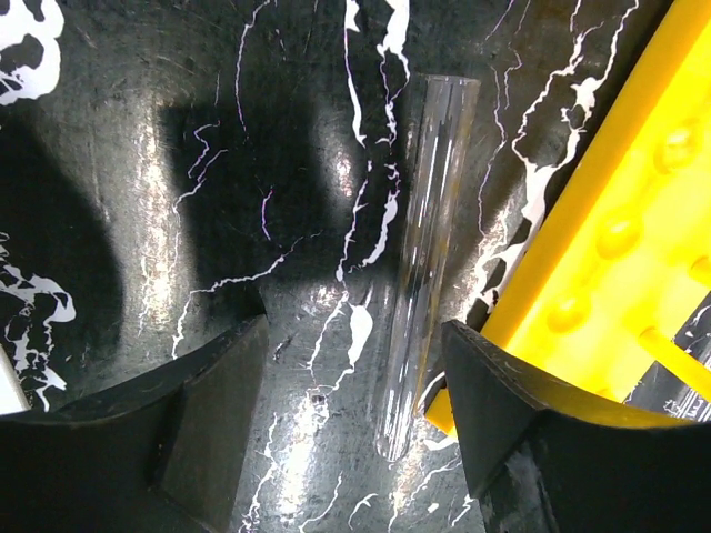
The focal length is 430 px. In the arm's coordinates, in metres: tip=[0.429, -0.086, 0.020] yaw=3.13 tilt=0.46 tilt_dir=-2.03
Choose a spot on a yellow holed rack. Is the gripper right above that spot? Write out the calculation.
Yellow holed rack: at (613, 274)
Where the gripper would land: (347, 314)
Gap right in the picture ≈ 0.093 m
Gap up in the picture ≈ 0.016 m
Picture right, in the arm's axes = (cos(yaw), sin(yaw)) = (cos(3.13), sin(3.13)) = (-1.000, 0.012)
Picture up, in the arm's axes = (-sin(yaw), cos(yaw)) = (-0.012, -1.000)
Move = gap right * picture right + gap up * picture up = 0.093 * (-1.000, 0.012) + 0.016 * (-0.012, -1.000) = (-0.093, -0.015) m
Goal = tip + move = (0.429, -0.086) + (-0.093, -0.015) = (0.336, -0.101) m
Distance to move = sqrt((-0.093)^2 + (-0.015)^2) = 0.094 m
Lined up (within 0.02 m)? 0.094 >= 0.02, so no
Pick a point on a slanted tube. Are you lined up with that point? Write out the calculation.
Slanted tube: at (442, 100)
Where the gripper would land: (347, 314)
Gap right in the picture ≈ 0.028 m
Gap up in the picture ≈ 0.072 m
Picture right, in the arm's axes = (cos(yaw), sin(yaw)) = (cos(3.13), sin(3.13)) = (-1.000, 0.012)
Picture up, in the arm's axes = (-sin(yaw), cos(yaw)) = (-0.012, -1.000)
Move = gap right * picture right + gap up * picture up = 0.028 * (-1.000, 0.012) + 0.072 * (-0.012, -1.000) = (-0.029, -0.072) m
Goal = tip + move = (0.429, -0.086) + (-0.029, -0.072) = (0.400, -0.158) m
Distance to move = sqrt((-0.029)^2 + (-0.072)^2) = 0.078 m
Lined up (within 0.02 m)? 0.078 >= 0.02, so no
